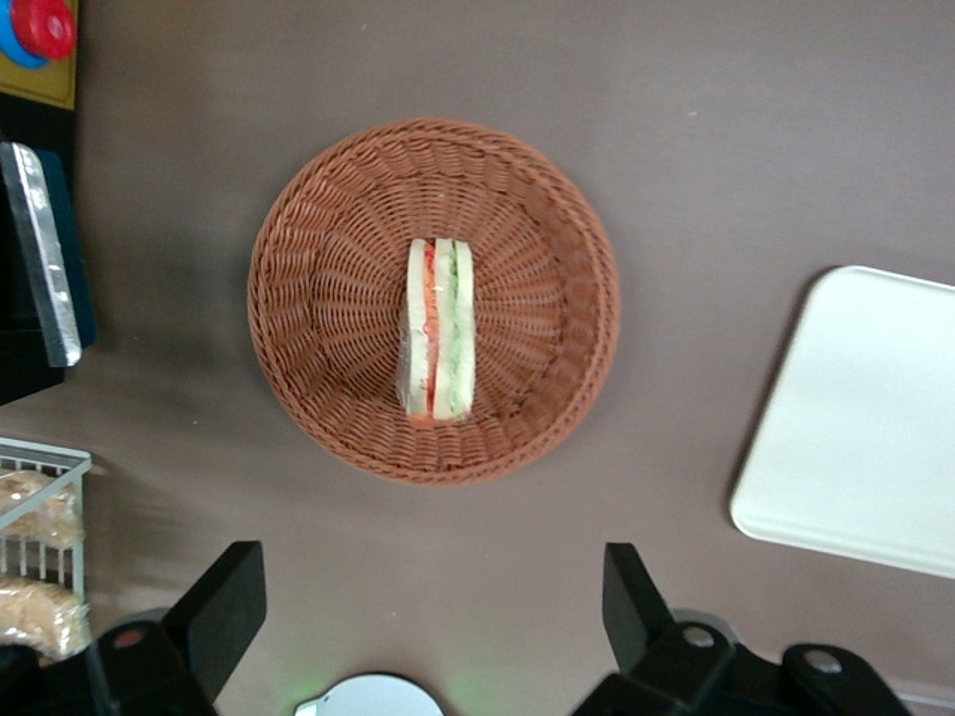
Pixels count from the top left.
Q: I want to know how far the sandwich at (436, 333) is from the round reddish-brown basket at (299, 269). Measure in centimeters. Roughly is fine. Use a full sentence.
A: Taking depth into account, the sandwich at (436, 333) and the round reddish-brown basket at (299, 269) are 14 centimeters apart.
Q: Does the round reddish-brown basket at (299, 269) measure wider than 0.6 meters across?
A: Nope
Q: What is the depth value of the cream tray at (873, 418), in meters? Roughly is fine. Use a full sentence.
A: The cream tray at (873, 418) has a depth from the camera of 0.52 meters.
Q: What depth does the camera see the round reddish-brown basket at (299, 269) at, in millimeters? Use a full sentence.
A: The distance from the camera to the round reddish-brown basket at (299, 269) is 483 millimeters.
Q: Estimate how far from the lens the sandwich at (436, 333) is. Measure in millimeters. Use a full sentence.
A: The sandwich at (436, 333) has a depth from the camera of 429 millimeters.
